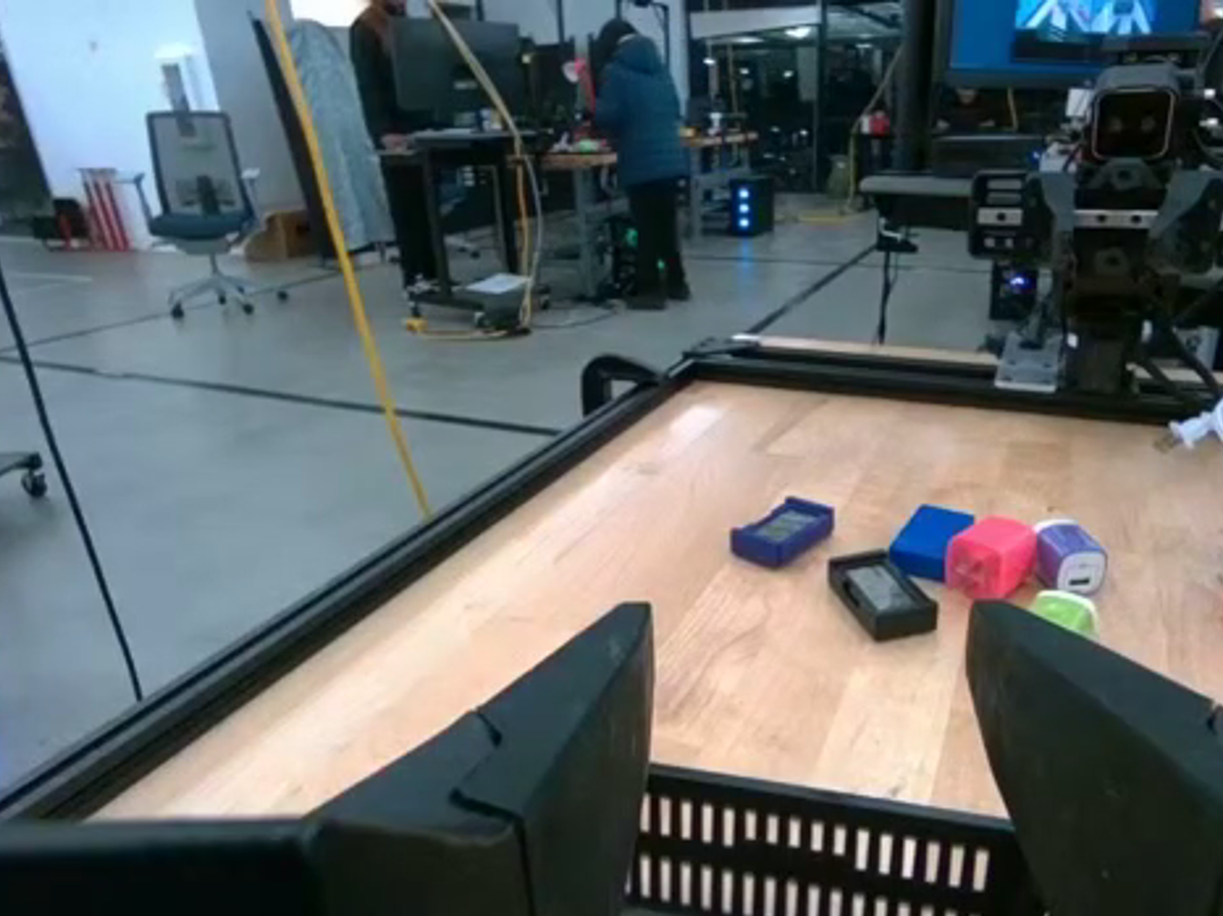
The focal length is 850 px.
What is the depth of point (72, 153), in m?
5.41
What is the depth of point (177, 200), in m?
4.89
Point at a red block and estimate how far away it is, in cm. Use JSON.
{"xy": [993, 549], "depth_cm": 44.3}
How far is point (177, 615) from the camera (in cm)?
201.6
